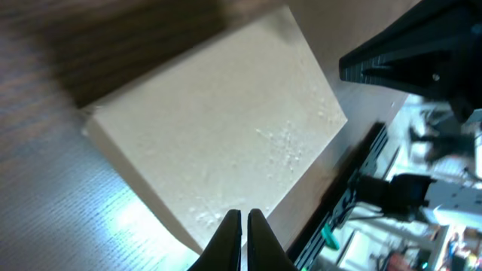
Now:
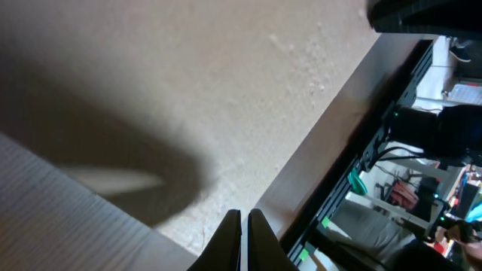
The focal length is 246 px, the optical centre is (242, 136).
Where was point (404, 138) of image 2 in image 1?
[366, 199]
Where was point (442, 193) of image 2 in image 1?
[431, 263]
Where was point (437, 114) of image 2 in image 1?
[389, 181]
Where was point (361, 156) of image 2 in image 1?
[331, 213]
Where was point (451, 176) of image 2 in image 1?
[436, 245]
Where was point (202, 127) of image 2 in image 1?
[215, 178]
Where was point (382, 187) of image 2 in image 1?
[378, 259]
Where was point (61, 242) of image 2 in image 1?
[104, 258]
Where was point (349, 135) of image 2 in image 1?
[321, 196]
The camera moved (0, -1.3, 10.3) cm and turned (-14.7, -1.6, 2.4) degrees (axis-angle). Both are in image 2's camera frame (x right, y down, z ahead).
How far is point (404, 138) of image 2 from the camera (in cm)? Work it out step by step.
Same point in image 1: (366, 199)
Lens distortion: small
Without the rotation = (366, 199) rotated by (14.7, 1.6, -2.4) degrees = (372, 130)
Shift in x = 372 − 404 = -32 px
Pixels from centre = 372 − 242 = 130 px
Depth = (focal length × move right − pixels from centre × move ahead) / shift = (246 × 0 − 130 × 10.3) / (-32) = (0 − 1339) / (-32) = -1339 / (-32) = 41.8 cm
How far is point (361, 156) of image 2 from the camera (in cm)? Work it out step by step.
Same point in image 1: (331, 213)
Lens distortion: small
Without the rotation = (331, 213) rotated by (14.7, 1.6, -2.4) degrees = (337, 144)
Shift in x = 337 − 361 = -24 px
Pixels from centre = 337 − 242 = 95 px
Depth = (focal length × move right − pixels from centre × move ahead) / shift = (246 × 0 − 95 × 10.3) / (-24) = (0 − 978.5) / (-24) = -978.5 / (-24) = 40.8 cm
